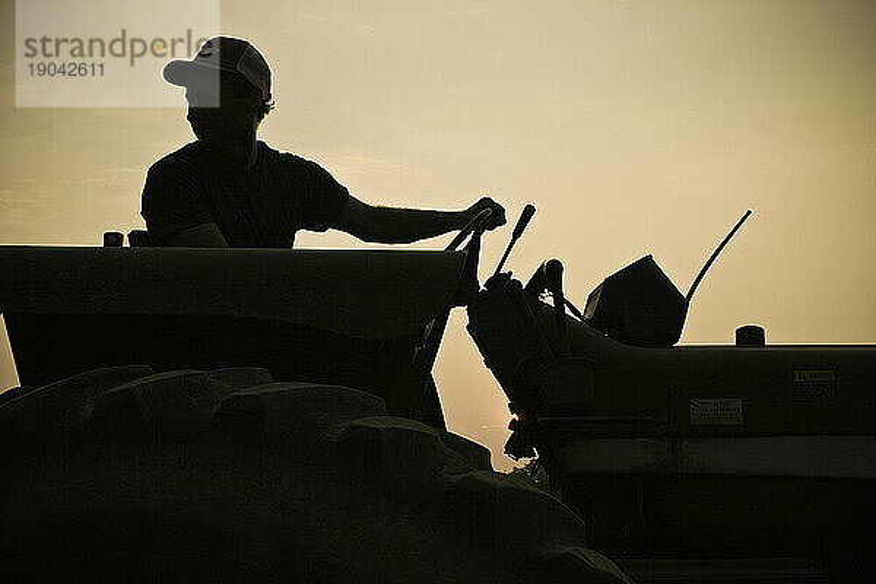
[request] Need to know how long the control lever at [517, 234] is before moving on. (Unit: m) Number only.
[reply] 0.19
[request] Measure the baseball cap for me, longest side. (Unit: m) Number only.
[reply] 0.24
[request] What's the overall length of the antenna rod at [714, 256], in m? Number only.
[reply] 0.30
